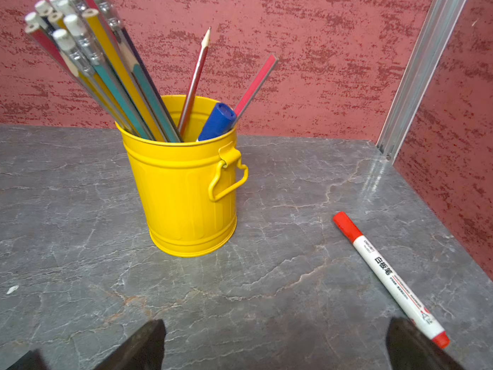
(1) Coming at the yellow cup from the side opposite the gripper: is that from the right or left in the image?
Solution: left
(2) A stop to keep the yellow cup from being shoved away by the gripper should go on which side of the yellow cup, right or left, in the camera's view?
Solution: left
